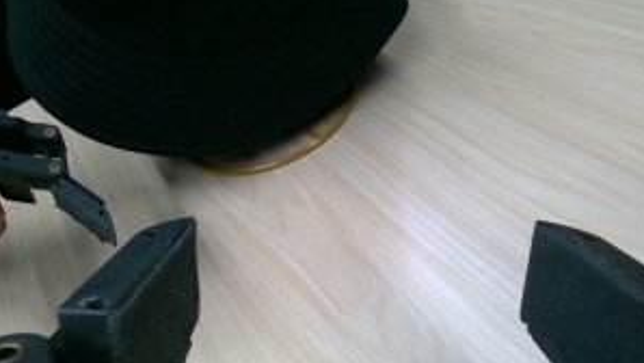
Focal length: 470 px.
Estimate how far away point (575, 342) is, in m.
0.08
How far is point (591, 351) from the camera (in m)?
0.08
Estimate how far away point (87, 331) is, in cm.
6.4
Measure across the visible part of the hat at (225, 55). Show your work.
Real size ≈ 24.7 cm
Edge pixels: (11, 55), (377, 55)
Apparent size = 377 - 11 = 366 px
